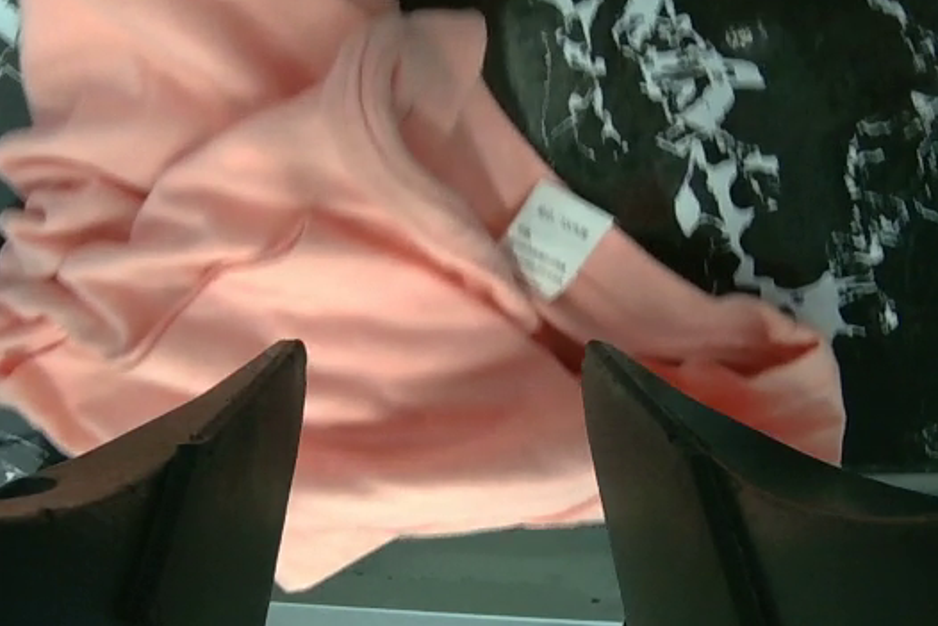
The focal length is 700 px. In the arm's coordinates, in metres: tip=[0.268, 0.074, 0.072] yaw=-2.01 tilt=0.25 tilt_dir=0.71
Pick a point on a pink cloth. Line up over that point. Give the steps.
Pink cloth: pixel (266, 156)
Where the gripper would land: (491, 188)
Offset right in the image ~ -0.053 m
Offset up in the image ~ 0.018 m
Image right, in the arm's axes = (cos(yaw), sin(yaw)) = (cos(-2.01), sin(-2.01)) = (-0.425, -0.905)
Image up, in the arm's axes = (-sin(yaw), cos(yaw)) = (0.905, -0.425)
Move = offset right * image right + offset up * image up = -0.053 * (-0.425, -0.905) + 0.018 * (0.905, -0.425) = (0.039, 0.040) m
Goal = tip + move = (0.268, 0.074) + (0.039, 0.040) = (0.307, 0.114) m
Length of the move = sqrt(0.039**2 + 0.040**2) = 0.056 m
Lined up before the move (within 0.02 m)? 0.056 >= 0.02, so no
